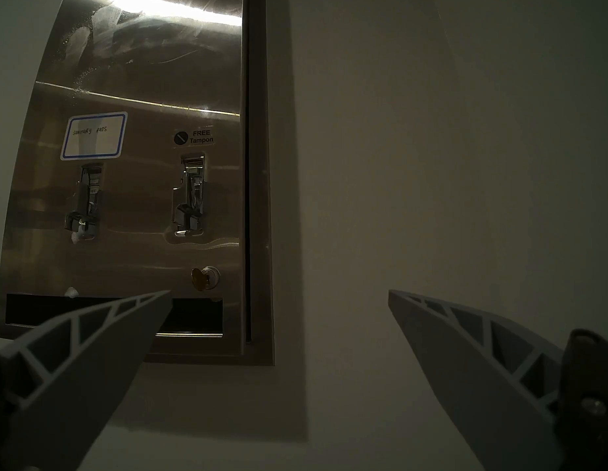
Input: what depth is the spot at (438, 109) at
No need to be exact. Don't use digits.
Output: thirty-nine centimetres
Input: How far into the scene is the spot at (429, 12), counting from the camera? No need to be exact. Don't use digits.
Output: forty-one centimetres
Input: depth from camera for the dispenser at (156, 67)
No need to be exact. Don't use digits.
Output: thirty-five centimetres
Input: Depth order question: does the spot at (401, 54) come after the spot at (118, 193) going away from the camera?
Output: yes
Input: What's the z-distance of the spot at (154, 201) from the camera? No need to be exact. Don't use digits.
Output: thirty-two centimetres
